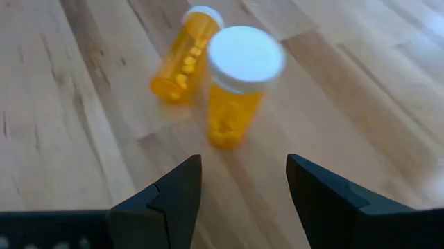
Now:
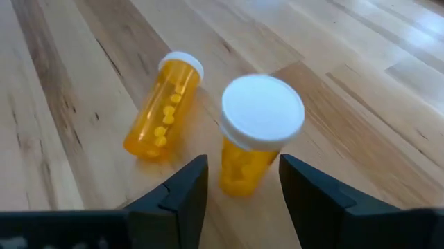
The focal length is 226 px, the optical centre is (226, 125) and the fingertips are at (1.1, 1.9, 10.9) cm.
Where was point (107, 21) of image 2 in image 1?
out of view
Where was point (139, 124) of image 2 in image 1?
[163, 68]
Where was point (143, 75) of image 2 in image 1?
[165, 29]
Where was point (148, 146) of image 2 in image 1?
[170, 89]
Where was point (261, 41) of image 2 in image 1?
[279, 7]
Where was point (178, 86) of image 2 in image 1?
[198, 40]
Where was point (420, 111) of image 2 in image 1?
[423, 87]
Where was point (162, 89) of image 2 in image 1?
[184, 41]
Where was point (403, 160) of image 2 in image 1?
[400, 128]
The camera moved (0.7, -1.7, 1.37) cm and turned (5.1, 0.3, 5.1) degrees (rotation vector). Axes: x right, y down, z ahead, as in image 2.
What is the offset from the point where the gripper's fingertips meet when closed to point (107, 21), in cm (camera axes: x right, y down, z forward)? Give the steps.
In image 1: out of view, so can't triangulate
Estimated depth: about 18.9 cm
Right of the camera: about -10.1 cm
Down from the camera: about -8.8 cm
From the fingertips = (right, down, depth) - fingertips = (-10.1, -8.8, 18.9) - (1.1, 1.9, 10.9) = (-11.2, -10.7, 8.0) cm
Between the fingers? no
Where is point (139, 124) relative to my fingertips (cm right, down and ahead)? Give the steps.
In image 1: (163, 68)
Lens distortion: small
With the camera's turn undone = (163, 68) rotated by (-5.1, -0.3, -5.1) degrees = (159, 95)
Parallax in y = 95 - 124 = -29 px
Pixels from centre = 95 - 125 = -30 px
Depth = (focal length * move down - pixels from centre * move ahead) / parallax = (226 * (-1.7) - (-30) * 1.37) / (-29) = (-384.2 - (-41.1)) / (-29) = -343.1 / (-29) = 11.8 cm
Right of the camera = (x - centre x) * depth / focal length = (139 - 226) * 11.8 / 226 = -4.5 cm
Down from the camera = (y - centre y) * depth / focal length = (124 - 125) * 11.8 / 226 = -0.1 cm
From the fingertips = (right, down, depth) - fingertips = (-4.5, -0.1, 11.8) - (1.1, 1.9, 10.9) = (-5.6, -2.0, 0.9) cm
Between the fingers? no
